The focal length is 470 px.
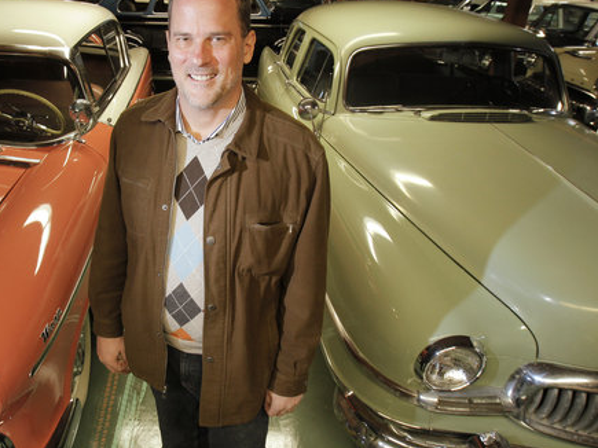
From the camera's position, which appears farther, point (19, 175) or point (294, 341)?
point (19, 175)

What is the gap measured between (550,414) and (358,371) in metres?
0.64

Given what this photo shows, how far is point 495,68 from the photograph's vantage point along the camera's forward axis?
3348 millimetres

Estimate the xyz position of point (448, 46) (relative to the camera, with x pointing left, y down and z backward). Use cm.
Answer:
(-88, -109, -307)

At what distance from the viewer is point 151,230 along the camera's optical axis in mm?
1229

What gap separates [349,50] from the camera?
9.70 ft

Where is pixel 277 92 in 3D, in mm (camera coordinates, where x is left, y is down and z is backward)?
(202, -1064, -3821)

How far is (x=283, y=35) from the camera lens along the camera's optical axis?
23.1 feet

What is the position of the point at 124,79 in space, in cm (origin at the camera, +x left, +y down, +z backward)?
(132, -109, -333)

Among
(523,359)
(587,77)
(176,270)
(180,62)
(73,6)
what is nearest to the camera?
(180,62)

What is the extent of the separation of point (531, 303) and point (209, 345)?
3.78 ft

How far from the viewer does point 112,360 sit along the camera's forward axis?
1480 mm

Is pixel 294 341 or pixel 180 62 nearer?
pixel 180 62

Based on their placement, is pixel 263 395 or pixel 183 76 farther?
pixel 263 395

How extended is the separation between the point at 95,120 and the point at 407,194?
167 cm

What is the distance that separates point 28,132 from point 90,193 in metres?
0.56

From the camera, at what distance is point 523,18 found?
278 inches

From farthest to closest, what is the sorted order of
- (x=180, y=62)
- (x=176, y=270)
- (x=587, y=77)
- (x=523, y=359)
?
(x=587, y=77), (x=523, y=359), (x=176, y=270), (x=180, y=62)

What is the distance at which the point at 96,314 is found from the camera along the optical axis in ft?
4.55

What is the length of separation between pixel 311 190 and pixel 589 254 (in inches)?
50.8

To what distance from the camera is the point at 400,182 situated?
2.33 metres

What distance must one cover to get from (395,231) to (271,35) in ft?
18.2

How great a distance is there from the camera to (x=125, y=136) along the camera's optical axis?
4.07ft
